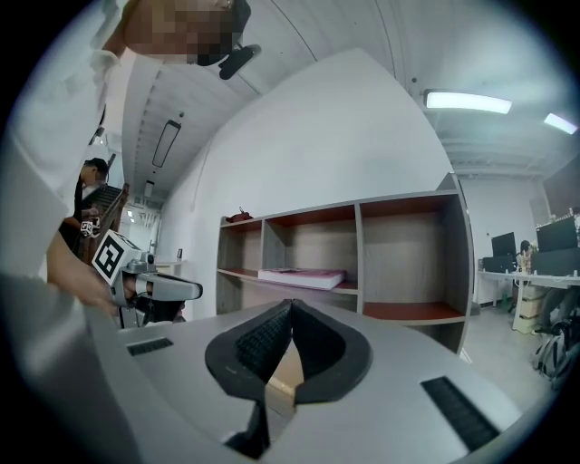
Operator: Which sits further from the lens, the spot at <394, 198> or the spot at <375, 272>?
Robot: The spot at <375, 272> is more distant.
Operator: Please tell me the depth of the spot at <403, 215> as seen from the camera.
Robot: 34.8cm from the camera.
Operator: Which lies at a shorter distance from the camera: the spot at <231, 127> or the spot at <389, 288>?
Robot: The spot at <389, 288> is closer.
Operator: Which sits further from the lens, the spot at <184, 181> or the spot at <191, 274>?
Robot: the spot at <184, 181>
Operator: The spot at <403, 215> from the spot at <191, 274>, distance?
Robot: My estimate is 166.2cm.
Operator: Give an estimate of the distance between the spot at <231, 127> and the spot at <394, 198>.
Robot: Roughly 189.1cm.
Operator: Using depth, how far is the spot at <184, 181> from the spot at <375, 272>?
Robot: I get 314.2cm.
